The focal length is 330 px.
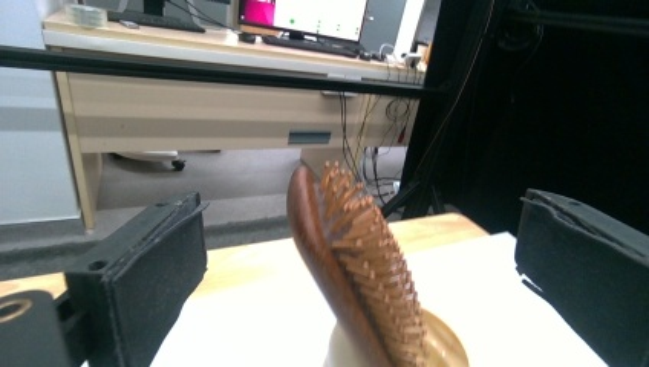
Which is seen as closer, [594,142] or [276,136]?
[594,142]

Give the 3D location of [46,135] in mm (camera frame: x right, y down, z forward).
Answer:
(-902, -157, 1066)

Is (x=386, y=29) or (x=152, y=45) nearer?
(x=152, y=45)

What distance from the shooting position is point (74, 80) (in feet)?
3.47

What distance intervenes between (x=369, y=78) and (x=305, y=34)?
0.41m

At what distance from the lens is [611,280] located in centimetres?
6.8

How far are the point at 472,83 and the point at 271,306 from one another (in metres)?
1.25

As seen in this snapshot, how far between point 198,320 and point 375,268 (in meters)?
0.24

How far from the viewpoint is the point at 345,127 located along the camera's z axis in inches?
62.96

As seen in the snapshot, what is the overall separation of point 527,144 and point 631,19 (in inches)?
19.16

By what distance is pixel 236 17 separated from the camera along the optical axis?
58.55 inches

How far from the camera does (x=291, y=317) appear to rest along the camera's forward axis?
0.34m

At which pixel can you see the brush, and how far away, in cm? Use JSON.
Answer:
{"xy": [355, 268], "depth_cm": 13.8}

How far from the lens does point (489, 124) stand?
1396 mm

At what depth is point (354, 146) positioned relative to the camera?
1.68m

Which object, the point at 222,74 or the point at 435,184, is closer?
the point at 222,74

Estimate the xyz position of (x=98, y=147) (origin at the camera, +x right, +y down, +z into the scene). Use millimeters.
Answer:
(-819, -131, 1192)

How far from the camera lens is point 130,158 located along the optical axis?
1738 millimetres
